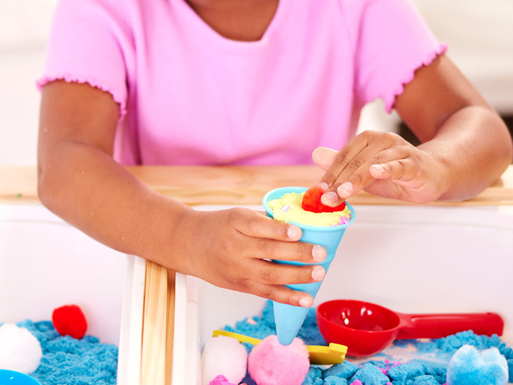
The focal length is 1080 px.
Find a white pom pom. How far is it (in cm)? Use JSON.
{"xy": [223, 360], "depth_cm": 89.0}
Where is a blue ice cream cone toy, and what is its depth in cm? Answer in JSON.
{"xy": [312, 236], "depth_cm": 80.8}
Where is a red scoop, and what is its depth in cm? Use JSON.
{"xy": [393, 325], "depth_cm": 99.3}
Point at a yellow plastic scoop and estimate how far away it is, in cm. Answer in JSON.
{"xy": [312, 349], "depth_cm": 93.8}
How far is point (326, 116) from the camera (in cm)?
118.9
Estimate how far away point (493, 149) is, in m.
1.028
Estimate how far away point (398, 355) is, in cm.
97.2
